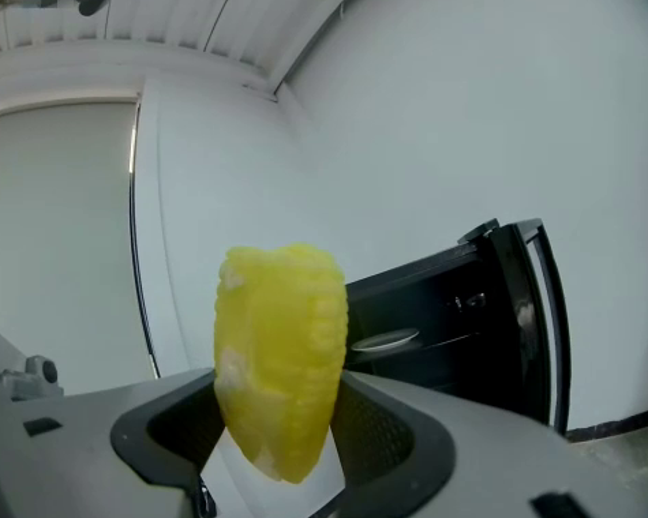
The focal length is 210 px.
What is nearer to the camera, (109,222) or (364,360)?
(364,360)

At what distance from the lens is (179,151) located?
76.0 cm

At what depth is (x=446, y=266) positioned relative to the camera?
331 mm

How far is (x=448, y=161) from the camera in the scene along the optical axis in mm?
822

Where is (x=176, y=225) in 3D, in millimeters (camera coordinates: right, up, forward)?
(-549, 136, 654)

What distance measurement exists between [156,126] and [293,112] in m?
0.985

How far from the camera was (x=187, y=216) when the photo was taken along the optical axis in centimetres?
69.7

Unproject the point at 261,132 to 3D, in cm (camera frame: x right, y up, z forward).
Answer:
(-37.7, 82.4, 118.5)

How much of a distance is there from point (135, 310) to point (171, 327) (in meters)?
0.282

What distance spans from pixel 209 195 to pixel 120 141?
73.2 cm

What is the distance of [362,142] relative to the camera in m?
1.076

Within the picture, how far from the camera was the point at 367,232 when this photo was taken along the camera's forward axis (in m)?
1.096

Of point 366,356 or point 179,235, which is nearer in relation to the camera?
point 366,356

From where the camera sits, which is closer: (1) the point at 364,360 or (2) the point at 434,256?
(2) the point at 434,256

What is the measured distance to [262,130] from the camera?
1.209 m

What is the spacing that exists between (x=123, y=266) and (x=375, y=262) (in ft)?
3.912

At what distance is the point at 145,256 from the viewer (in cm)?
53.7

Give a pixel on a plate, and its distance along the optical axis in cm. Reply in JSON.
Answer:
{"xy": [382, 340], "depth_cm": 50.4}
